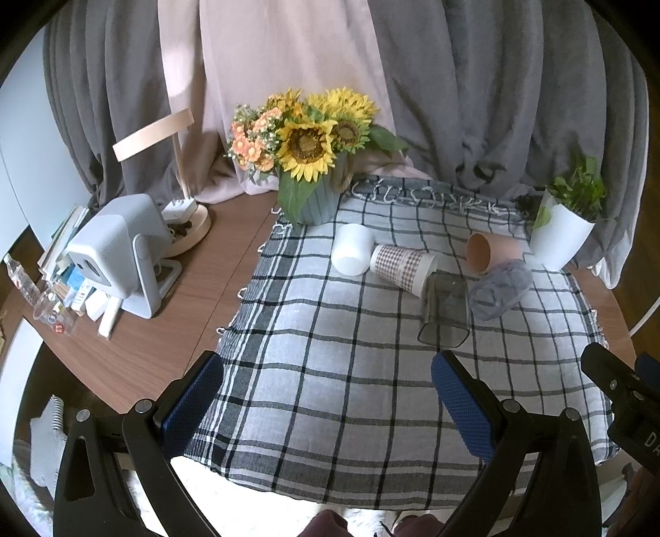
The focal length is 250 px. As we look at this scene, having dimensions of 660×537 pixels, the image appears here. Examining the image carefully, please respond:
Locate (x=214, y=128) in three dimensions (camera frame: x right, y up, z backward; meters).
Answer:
(-0.295, 0.399, -0.532)

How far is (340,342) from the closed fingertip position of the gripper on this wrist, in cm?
21.1

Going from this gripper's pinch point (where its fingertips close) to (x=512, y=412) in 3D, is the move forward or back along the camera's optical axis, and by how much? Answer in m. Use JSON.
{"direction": "back", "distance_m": 0.073}

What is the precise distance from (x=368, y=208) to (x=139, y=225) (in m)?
0.460

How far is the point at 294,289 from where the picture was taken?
1.304 feet

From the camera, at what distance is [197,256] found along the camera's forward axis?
480 millimetres

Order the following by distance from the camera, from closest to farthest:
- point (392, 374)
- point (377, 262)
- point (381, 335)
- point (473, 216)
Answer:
point (392, 374), point (381, 335), point (377, 262), point (473, 216)

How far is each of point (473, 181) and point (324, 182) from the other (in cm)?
37.6

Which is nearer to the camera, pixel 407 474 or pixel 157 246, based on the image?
pixel 407 474

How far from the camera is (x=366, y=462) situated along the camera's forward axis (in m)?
0.227

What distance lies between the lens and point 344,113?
0.333 metres

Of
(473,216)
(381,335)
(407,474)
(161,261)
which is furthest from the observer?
(473,216)

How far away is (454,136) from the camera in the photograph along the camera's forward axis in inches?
16.59

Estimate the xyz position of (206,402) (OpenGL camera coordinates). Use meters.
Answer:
(-0.048, -0.048, -0.084)

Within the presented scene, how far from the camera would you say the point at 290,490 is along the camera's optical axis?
0.207 m

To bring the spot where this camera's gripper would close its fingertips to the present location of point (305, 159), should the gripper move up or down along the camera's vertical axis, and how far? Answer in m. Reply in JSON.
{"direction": "up", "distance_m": 0.211}

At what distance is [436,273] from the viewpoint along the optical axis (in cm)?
33.8

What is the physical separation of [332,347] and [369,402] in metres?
0.089

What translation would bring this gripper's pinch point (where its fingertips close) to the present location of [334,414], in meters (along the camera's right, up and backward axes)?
(0.009, -0.122, -0.139)

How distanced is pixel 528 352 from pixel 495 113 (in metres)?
0.479

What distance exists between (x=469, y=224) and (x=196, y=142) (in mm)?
713

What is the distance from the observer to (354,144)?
0.331m

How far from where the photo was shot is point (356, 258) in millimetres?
379

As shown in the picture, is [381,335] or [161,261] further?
[161,261]

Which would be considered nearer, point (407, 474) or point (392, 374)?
point (407, 474)

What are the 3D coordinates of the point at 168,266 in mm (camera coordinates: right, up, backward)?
(-331, 29, -457)

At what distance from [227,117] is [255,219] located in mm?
254
